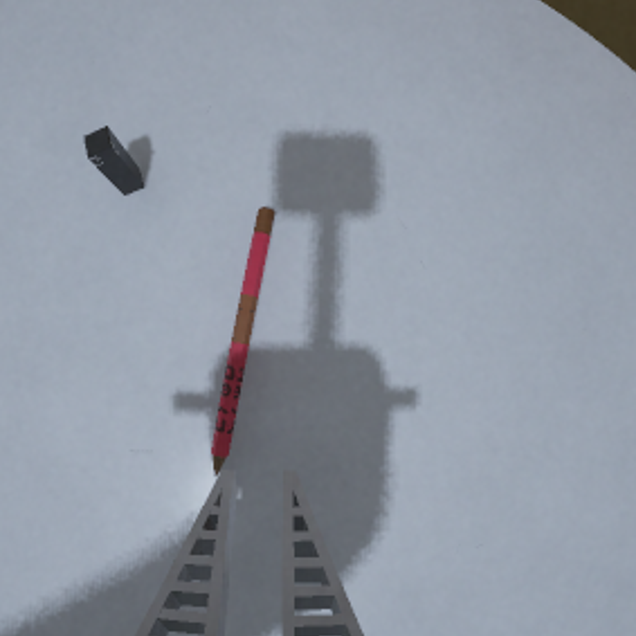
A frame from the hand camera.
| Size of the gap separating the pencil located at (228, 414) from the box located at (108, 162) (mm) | 71 |
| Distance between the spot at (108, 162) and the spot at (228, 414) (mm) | 144 |
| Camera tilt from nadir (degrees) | 7 |
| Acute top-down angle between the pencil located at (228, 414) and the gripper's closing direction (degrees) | 79 |
